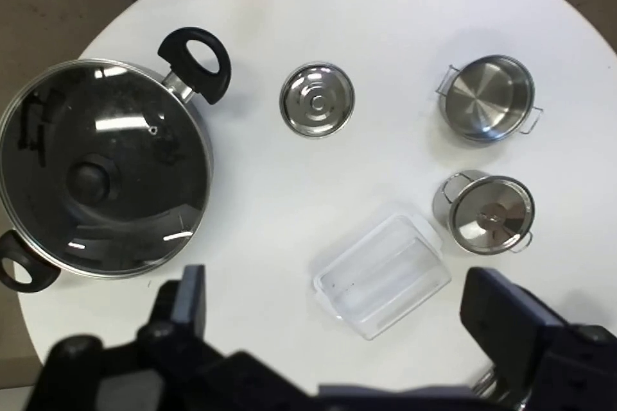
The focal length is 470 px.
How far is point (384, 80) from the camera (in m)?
0.583
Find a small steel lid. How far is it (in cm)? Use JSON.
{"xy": [318, 101], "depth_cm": 58.3}
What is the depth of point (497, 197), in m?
0.559
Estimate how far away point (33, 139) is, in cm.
56.3
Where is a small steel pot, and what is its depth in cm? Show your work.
Location: (487, 97)
Endpoints: (476, 60), (499, 140)
Apparent size = √((499 − 476)² + (140 − 60)²) = 83 px
True size ≈ 9.9 cm
Distance = focal length × true size / apparent size = 470 × 9.9 / 83 = 56.1 cm
